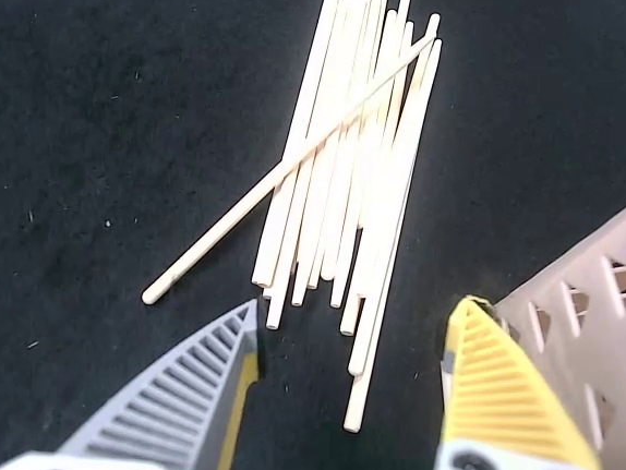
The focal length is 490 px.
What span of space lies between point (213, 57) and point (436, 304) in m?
0.168

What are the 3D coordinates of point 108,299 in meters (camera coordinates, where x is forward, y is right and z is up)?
(0.186, -0.078, -0.024)

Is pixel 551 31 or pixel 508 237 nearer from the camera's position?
pixel 508 237

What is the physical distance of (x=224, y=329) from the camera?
0.374ft

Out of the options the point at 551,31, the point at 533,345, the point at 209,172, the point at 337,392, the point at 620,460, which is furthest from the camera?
the point at 551,31

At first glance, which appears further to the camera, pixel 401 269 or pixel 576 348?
pixel 401 269

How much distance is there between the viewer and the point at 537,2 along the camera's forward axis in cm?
33.3

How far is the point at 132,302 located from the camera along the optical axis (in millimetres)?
187

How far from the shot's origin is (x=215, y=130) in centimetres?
23.3

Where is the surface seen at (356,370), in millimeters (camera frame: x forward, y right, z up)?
(183, 16, -50)

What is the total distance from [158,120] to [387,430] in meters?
0.168

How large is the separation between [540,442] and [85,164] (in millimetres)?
198

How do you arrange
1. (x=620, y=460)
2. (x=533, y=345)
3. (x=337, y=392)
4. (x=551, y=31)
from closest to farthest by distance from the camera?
(x=620, y=460) < (x=533, y=345) < (x=337, y=392) < (x=551, y=31)

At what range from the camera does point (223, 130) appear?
0.770ft

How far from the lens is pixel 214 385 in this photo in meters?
0.096

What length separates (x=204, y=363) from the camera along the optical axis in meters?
0.102

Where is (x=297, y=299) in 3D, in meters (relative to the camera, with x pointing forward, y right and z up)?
(0.194, -0.006, -0.025)

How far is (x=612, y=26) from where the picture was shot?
33.5 cm

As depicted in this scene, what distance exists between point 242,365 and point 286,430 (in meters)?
0.077

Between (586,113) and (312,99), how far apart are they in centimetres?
16.0

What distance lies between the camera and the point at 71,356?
0.570 feet

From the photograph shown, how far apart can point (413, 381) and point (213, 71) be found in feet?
0.583

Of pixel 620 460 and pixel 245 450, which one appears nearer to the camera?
pixel 620 460
